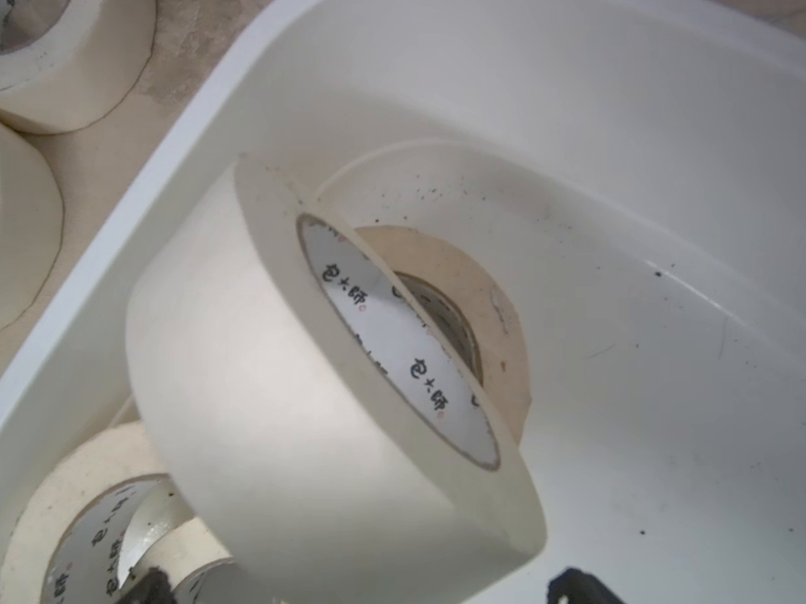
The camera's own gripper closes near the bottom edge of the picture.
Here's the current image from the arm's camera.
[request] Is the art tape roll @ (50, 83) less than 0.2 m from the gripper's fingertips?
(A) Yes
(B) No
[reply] B
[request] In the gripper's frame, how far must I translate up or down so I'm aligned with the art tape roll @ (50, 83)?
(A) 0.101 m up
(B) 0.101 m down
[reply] A
